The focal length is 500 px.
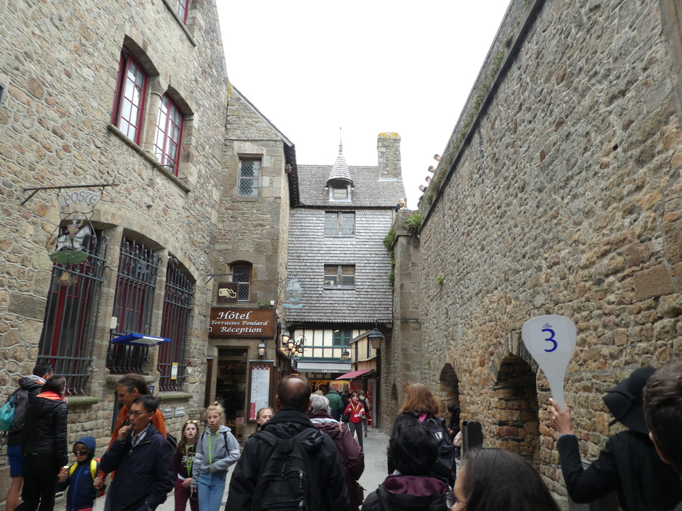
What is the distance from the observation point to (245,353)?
491 inches

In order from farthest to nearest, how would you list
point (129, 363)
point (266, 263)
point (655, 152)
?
1. point (266, 263)
2. point (129, 363)
3. point (655, 152)

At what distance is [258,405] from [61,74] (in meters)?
7.69

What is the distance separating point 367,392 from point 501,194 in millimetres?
16723

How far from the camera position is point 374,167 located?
784 inches

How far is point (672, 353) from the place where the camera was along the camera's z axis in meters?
3.39

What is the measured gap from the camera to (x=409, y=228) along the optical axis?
48.5 ft

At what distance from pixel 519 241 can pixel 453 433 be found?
474cm

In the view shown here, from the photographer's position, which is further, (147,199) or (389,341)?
(389,341)

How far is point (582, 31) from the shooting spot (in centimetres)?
468

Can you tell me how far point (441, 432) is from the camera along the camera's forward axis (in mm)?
3096

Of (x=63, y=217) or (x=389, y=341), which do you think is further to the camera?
(x=389, y=341)

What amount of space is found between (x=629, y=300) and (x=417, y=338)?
1040cm

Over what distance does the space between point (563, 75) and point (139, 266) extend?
21.3ft

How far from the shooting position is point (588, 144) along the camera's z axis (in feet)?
14.9

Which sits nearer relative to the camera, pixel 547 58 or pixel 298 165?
pixel 547 58

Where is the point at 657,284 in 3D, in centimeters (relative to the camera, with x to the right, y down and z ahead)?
(227, 21, 356)

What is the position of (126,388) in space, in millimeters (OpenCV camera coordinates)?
(-1586, 981, 3672)

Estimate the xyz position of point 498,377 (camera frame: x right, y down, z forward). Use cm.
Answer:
(222, 171, 697)

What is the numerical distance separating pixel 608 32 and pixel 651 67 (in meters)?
0.75

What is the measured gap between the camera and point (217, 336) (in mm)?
11656

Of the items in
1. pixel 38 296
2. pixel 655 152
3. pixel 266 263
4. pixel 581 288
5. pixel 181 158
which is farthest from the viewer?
pixel 266 263

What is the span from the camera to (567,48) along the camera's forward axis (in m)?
4.96
